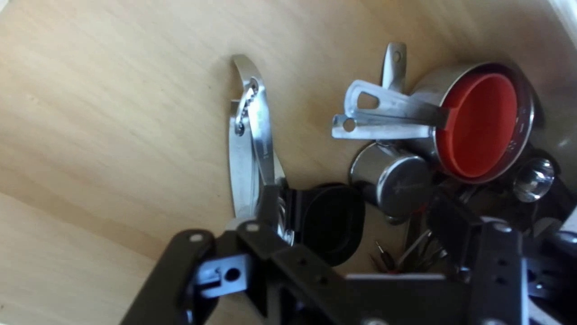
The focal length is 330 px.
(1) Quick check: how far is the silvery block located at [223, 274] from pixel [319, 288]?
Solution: About 4.5 cm, straight-line.
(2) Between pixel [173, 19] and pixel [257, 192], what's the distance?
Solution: That's roughly 11.5 cm.
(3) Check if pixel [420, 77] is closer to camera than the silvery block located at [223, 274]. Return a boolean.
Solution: false
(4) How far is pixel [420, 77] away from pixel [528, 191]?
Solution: 14.9 cm
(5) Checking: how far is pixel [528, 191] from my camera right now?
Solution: Looks like 28.9 cm.
